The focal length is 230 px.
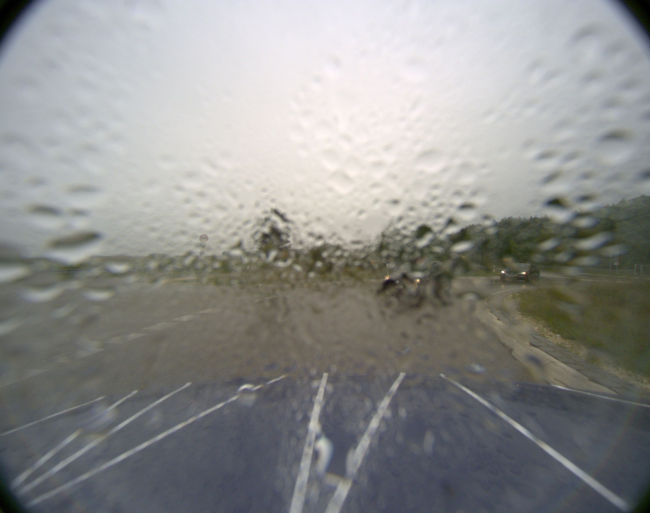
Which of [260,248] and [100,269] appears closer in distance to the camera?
[260,248]

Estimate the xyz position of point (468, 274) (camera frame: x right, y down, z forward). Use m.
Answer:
(12.91, 1.36, 20.76)

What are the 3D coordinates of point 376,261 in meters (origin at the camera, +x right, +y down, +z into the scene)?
(5.32, 0.22, 24.13)

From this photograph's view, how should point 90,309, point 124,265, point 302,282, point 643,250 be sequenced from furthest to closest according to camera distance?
point 643,250 > point 124,265 > point 302,282 > point 90,309

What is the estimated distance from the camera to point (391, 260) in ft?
78.8

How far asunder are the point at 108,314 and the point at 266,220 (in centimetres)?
1359

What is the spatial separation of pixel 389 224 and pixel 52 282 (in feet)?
94.1

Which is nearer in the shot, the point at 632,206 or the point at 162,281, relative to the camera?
the point at 162,281

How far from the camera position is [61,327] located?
582 cm

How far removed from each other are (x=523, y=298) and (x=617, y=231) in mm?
46709

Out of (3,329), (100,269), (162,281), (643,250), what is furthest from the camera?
(643,250)

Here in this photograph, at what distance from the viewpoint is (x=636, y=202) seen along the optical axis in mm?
34227

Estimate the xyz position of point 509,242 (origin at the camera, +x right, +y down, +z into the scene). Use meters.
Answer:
(60.28, -5.57, 75.20)

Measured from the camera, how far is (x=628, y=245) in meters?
34.7

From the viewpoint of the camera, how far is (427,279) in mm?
9025

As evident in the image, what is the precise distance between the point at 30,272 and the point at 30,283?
1.61m

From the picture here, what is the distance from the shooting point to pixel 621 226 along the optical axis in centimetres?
3442

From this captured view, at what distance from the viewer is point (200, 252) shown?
15.3 metres

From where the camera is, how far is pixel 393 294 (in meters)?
9.92

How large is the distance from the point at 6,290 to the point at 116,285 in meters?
4.54

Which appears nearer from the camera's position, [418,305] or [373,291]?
[418,305]

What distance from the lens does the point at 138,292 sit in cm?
1167

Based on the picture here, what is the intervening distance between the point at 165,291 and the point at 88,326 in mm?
6598
